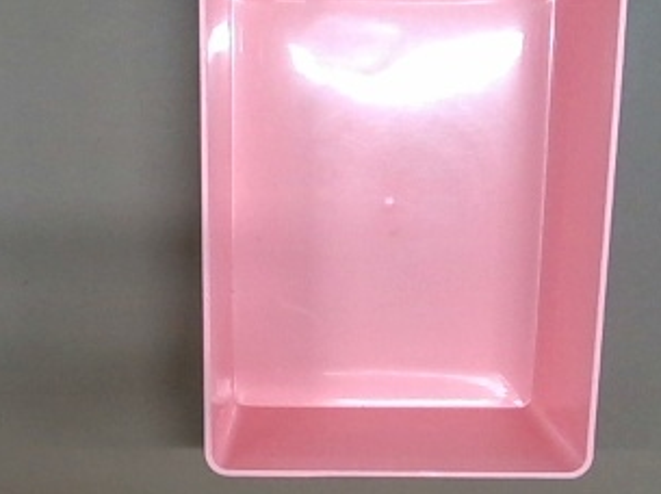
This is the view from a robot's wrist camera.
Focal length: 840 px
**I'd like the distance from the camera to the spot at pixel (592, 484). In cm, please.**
63.6 cm

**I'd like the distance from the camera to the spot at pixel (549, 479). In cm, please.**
63.4 cm

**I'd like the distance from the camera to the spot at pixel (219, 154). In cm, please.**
54.0 cm

